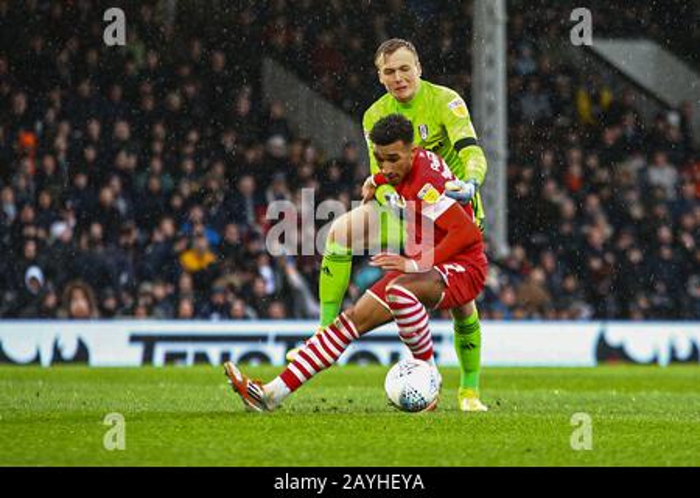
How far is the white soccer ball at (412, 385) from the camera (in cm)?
1591.4
